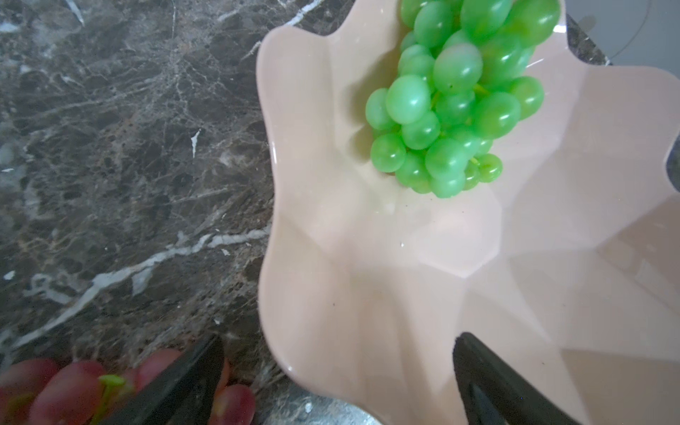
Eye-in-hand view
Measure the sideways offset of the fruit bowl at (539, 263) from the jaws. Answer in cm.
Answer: I'd say 13.4 centimeters right.
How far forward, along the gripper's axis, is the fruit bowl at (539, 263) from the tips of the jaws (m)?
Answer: The fruit bowl at (539, 263): 0.062 meters.
